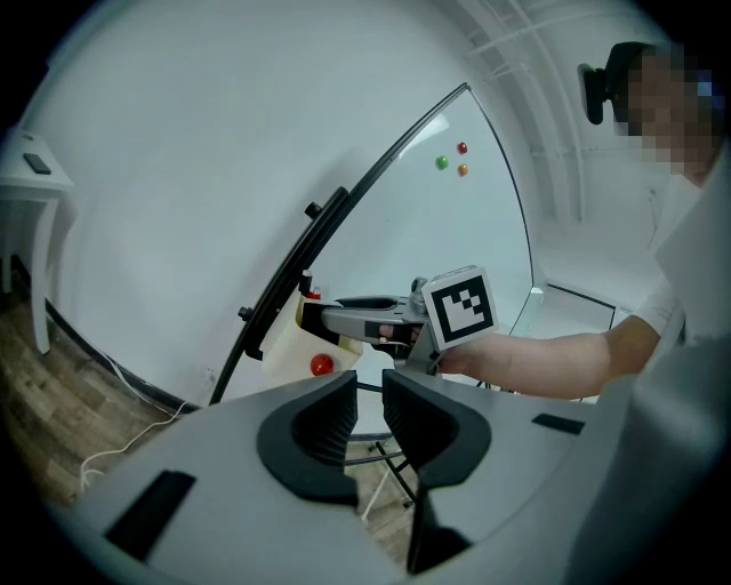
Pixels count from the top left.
the surface at [254, 382] camera range = 0.280 meters
the surface at [290, 341] camera distance = 0.189 meters
straight-line distance the surface at [436, 201] to the surface at [327, 184] = 0.240 meters
measured depth of the surface at [432, 222] = 0.352 meters
farther item, the surface at [327, 184] vs the surface at [358, 234] = the surface at [358, 234]
the surface at [382, 171] depth estimate = 0.271 meters
the surface at [436, 201] distance to camera = 0.342 meters
